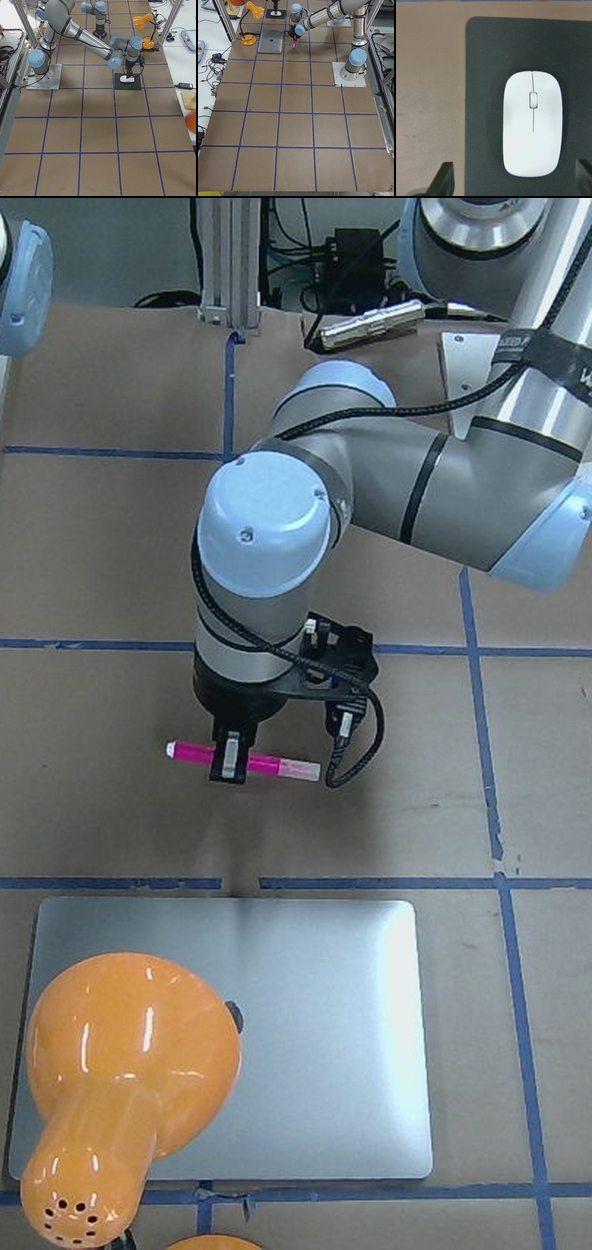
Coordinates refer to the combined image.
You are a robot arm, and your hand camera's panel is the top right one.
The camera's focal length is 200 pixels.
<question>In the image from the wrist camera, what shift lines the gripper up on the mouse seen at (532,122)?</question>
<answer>Right: 2.1 centimeters, up: 2.4 centimeters.</answer>
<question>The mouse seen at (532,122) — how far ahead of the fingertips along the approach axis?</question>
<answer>3.8 centimeters.</answer>
